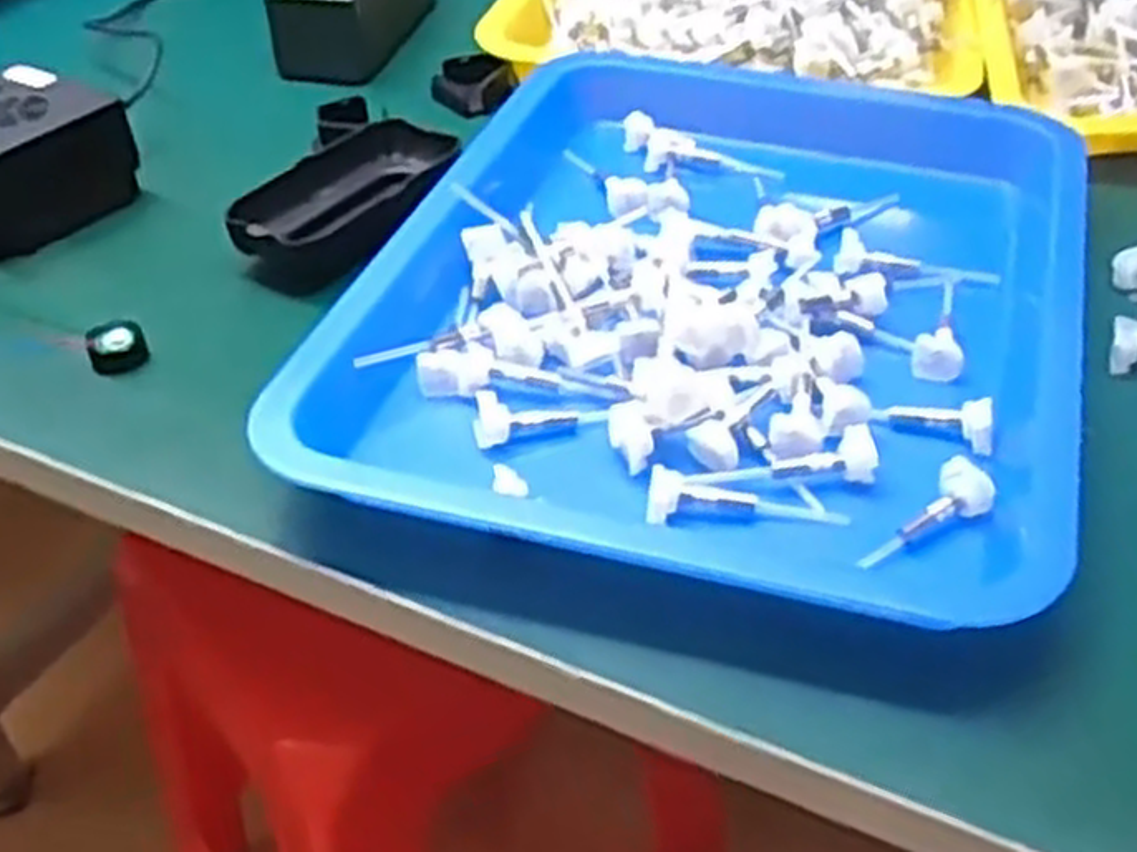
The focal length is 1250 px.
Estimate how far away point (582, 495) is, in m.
0.475
